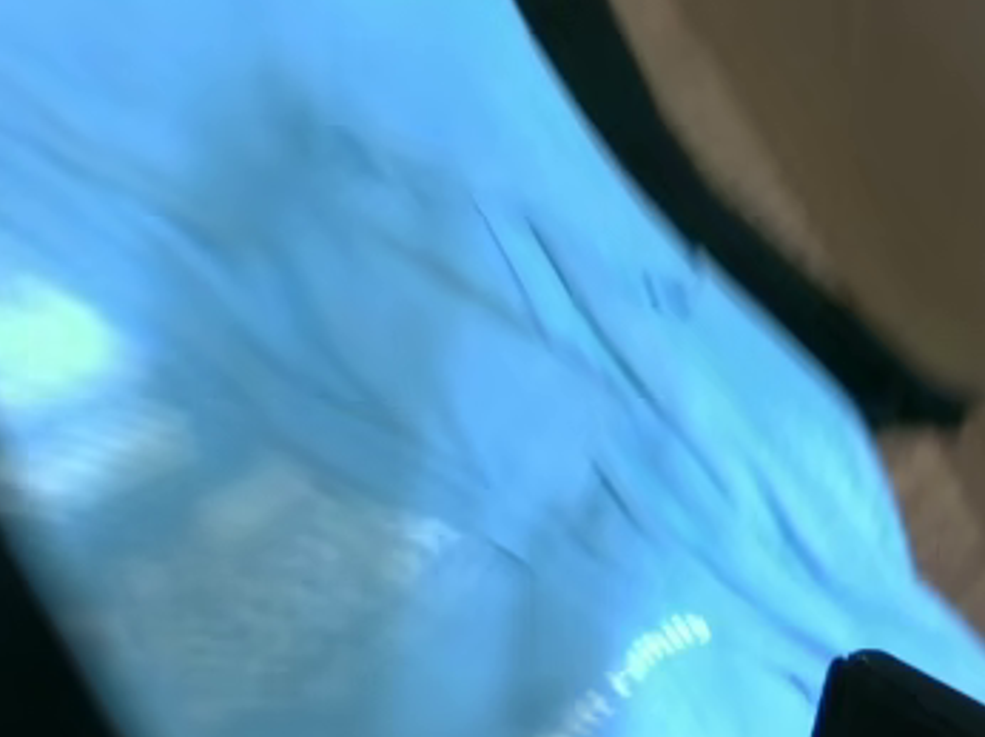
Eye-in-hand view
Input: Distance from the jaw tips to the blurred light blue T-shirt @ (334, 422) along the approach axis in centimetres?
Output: 12.3 centimetres
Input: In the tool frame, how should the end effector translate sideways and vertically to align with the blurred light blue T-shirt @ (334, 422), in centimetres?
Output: left by 1.3 centimetres, then down by 3.4 centimetres
